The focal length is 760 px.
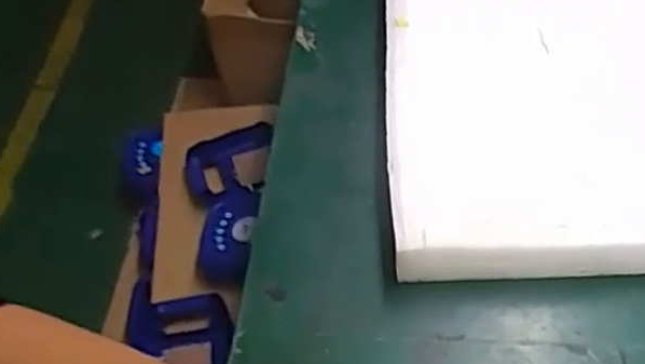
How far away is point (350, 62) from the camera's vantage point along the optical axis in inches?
28.40

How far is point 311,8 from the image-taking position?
0.773 meters

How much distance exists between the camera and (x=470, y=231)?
532 mm

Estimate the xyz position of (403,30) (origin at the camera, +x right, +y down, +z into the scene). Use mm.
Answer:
(75, -133, 693)

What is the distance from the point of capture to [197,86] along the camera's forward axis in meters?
1.753

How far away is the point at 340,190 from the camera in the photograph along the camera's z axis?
621mm

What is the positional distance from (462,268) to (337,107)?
20.7 cm

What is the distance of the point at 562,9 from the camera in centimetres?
72.7

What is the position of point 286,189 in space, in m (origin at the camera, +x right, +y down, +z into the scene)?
(-0.026, 0.007, 0.627)

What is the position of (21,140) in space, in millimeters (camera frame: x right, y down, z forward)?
(-605, -75, 1771)

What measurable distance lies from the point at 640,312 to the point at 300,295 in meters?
0.252

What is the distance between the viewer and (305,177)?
633 millimetres

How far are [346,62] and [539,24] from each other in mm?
187

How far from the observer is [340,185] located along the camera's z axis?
625 mm

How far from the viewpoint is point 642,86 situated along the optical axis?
0.634 m
